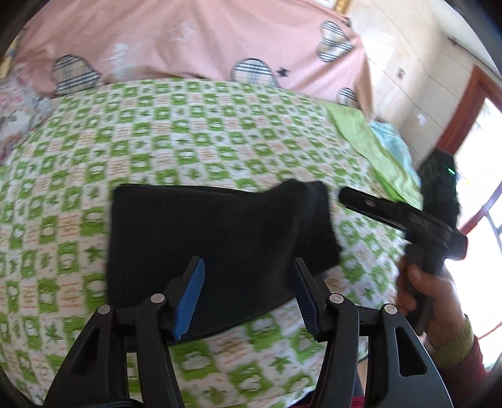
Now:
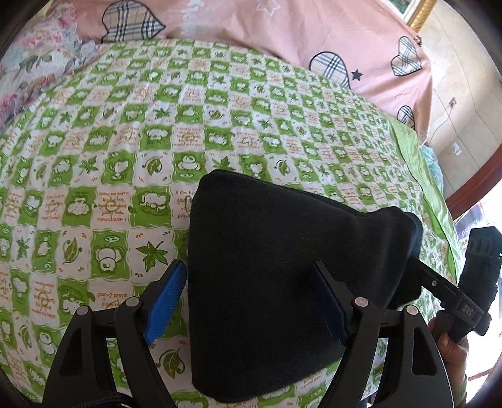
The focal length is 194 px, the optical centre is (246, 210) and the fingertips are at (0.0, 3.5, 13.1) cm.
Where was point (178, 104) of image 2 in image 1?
[111, 142]
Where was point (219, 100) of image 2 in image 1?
[143, 131]
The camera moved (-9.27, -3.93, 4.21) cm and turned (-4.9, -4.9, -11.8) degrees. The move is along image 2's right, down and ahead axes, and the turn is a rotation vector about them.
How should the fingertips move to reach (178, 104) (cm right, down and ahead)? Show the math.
In image 1: (111, 142)
Lens distortion: too large to triangulate
Estimated depth ≈ 24.4 cm
Right of the camera ≈ -10.3 cm
Down from the camera ≈ -15.9 cm
From the fingertips = (right, down, depth) − fingertips = (-10.3, -15.9, 24.4) − (0.0, 3.5, 13.1) = (-10.3, -19.4, 11.3) cm
Between the fingers? no
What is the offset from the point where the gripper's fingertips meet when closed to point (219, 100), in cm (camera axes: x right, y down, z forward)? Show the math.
In image 1: (143, 131)
Lens distortion: too large to triangulate
Estimated depth ≈ 27.8 cm
Right of the camera ≈ -4.4 cm
Down from the camera ≈ -18.0 cm
From the fingertips = (right, down, depth) − fingertips = (-4.4, -18.0, 27.8) − (0.0, 3.5, 13.1) = (-4.4, -21.5, 14.7) cm
Between the fingers? no
